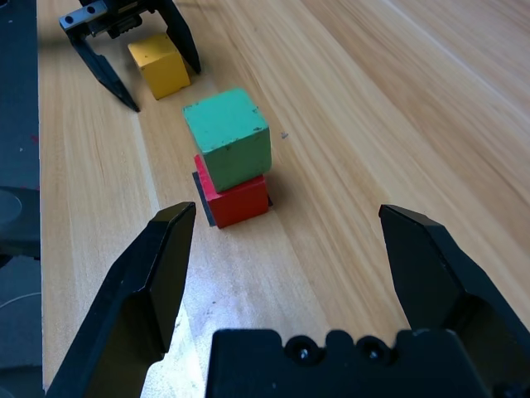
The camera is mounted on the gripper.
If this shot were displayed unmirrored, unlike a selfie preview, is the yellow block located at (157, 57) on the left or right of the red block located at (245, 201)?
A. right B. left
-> B
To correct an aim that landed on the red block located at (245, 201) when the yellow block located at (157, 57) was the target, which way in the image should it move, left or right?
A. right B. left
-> B
